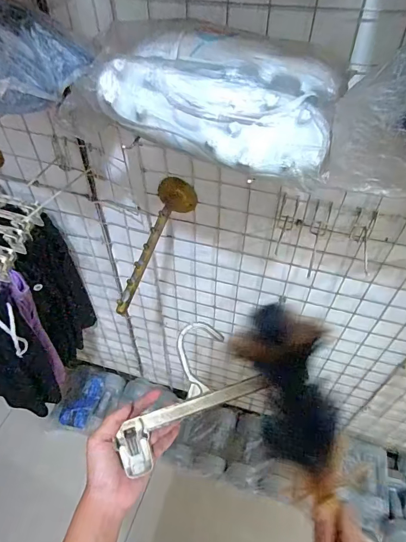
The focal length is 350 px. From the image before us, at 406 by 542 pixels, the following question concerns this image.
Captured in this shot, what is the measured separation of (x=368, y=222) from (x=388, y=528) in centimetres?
96.8

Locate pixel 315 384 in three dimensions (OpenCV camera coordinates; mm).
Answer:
(309, 311, 976)

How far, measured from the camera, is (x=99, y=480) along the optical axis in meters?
0.372

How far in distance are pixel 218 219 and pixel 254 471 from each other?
35.33 inches

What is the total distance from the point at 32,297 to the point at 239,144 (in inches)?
23.39

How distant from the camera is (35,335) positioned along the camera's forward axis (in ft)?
2.634

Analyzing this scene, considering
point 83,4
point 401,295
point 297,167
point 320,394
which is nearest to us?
point 297,167

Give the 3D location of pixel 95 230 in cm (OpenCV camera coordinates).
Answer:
(-24.6, -9.3, 81.4)

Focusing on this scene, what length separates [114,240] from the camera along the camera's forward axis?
2.640 ft

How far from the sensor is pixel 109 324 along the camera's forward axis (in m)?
1.097

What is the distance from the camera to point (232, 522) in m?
1.112

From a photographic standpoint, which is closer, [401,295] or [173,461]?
[401,295]

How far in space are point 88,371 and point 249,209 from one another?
1049mm

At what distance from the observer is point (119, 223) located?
752 mm

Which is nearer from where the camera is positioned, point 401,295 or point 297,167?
point 297,167

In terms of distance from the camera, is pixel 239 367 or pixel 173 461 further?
pixel 173 461

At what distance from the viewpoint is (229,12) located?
16.16 inches

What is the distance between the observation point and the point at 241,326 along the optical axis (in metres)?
0.906

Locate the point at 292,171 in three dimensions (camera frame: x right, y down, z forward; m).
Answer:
(0.084, -0.094, 0.335)

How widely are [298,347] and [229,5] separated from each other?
28.41 inches

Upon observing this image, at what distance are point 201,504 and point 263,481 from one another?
21.5 cm

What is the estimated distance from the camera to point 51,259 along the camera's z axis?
782mm

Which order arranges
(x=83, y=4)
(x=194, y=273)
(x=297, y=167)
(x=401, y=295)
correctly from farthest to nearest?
(x=194, y=273) → (x=401, y=295) → (x=83, y=4) → (x=297, y=167)
